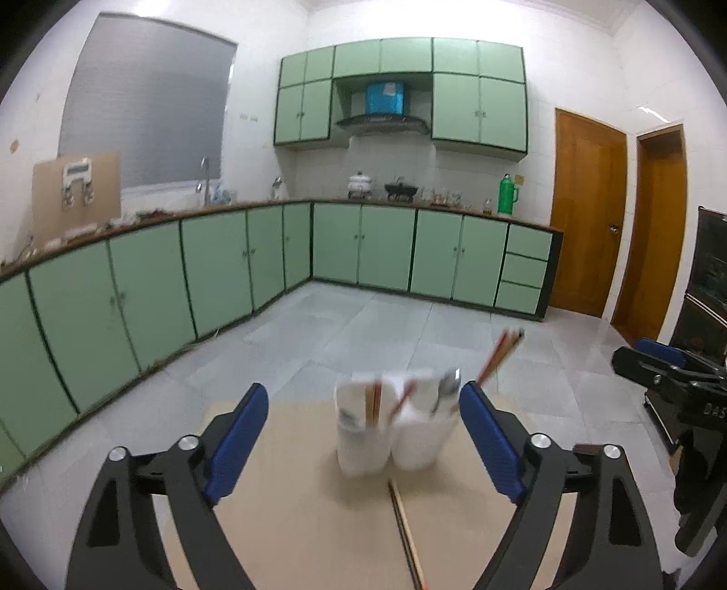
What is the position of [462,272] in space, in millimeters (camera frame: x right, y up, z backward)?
(786, 277, -2086)

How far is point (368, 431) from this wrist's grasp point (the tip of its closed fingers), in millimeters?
164

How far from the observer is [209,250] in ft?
4.534

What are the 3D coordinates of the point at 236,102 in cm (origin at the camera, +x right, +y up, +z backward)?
(-107.8, 176.6, -171.6)

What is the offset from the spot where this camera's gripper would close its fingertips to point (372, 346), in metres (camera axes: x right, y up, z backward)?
(0.056, -0.184, -1.465)

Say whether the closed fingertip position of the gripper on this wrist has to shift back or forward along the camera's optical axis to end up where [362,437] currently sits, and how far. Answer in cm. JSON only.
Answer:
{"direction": "forward", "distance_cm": 14.3}

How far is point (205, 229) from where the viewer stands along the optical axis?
131.6 centimetres

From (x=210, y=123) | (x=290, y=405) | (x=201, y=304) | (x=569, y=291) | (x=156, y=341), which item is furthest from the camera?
(x=569, y=291)

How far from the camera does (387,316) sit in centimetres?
196.8

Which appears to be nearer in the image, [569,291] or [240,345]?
[240,345]

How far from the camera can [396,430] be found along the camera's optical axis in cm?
27.7

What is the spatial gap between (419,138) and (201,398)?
2654 mm

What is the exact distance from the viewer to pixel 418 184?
241.2 cm

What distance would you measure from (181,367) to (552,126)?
3.420m

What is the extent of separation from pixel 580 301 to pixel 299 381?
2.718 m

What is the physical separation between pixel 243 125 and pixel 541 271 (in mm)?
2769

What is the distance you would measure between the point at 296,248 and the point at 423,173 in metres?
1.364

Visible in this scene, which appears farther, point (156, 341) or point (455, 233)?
point (455, 233)

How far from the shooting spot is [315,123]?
2.106 meters

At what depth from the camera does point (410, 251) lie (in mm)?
2181

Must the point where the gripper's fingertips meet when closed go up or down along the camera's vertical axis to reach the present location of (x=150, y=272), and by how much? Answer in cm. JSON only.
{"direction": "up", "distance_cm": 20.8}

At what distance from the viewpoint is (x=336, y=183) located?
2.684m

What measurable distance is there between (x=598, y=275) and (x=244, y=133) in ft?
11.865

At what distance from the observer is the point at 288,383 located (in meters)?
1.238

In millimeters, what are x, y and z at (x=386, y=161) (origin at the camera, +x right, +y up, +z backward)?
(236, 1427, -2432)

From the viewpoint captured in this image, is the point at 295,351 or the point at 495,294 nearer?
the point at 295,351

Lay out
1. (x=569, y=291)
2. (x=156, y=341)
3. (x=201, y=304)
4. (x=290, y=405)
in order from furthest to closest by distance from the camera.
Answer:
(x=569, y=291)
(x=201, y=304)
(x=156, y=341)
(x=290, y=405)
